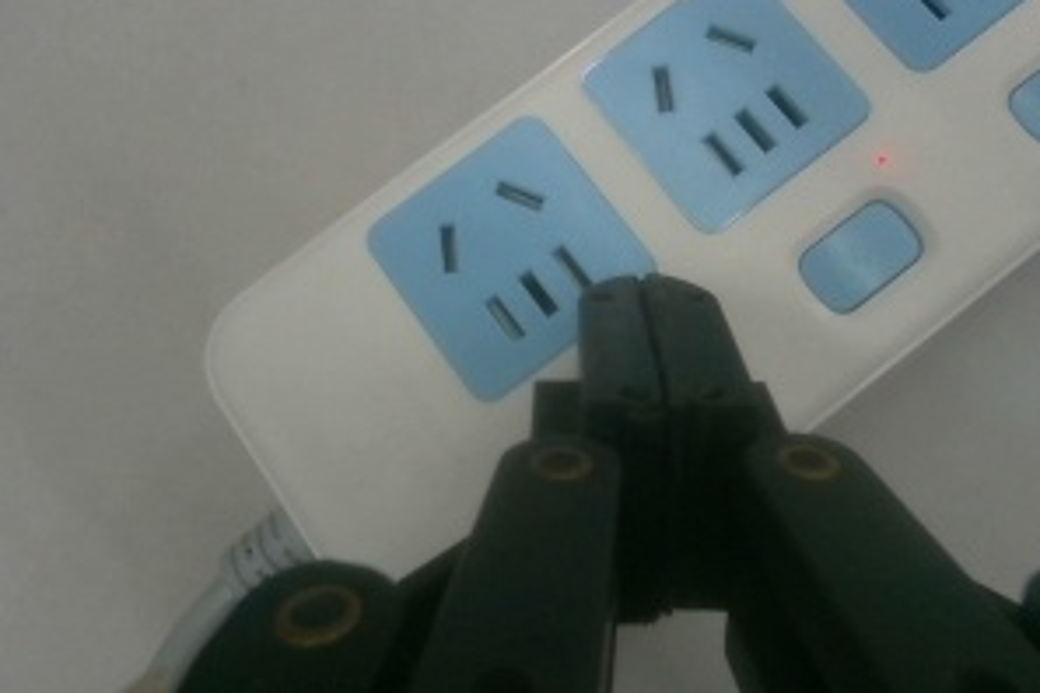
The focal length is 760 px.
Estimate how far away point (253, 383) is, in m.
0.116
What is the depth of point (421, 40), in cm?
15.8
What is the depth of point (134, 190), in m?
0.156
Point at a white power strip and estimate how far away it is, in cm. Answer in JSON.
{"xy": [835, 127], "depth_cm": 11.7}
